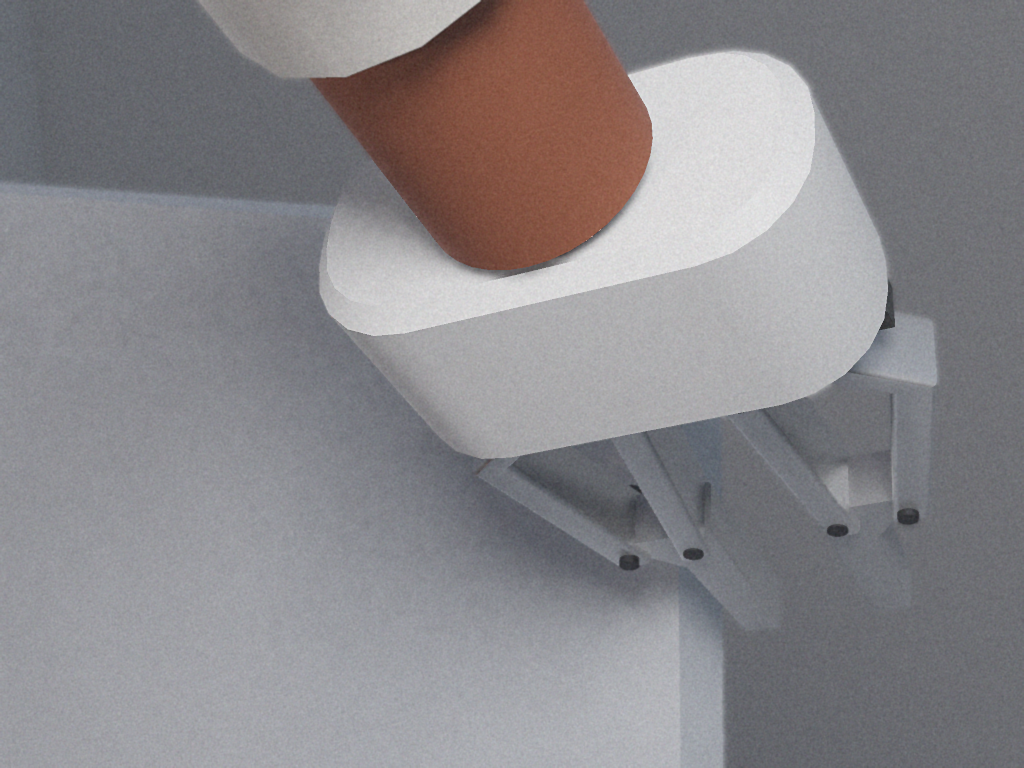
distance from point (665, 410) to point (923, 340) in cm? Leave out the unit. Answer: 5.5
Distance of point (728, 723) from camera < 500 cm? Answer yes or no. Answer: Yes.
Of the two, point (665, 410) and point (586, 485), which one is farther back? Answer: point (586, 485)
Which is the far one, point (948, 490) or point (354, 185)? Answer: point (948, 490)
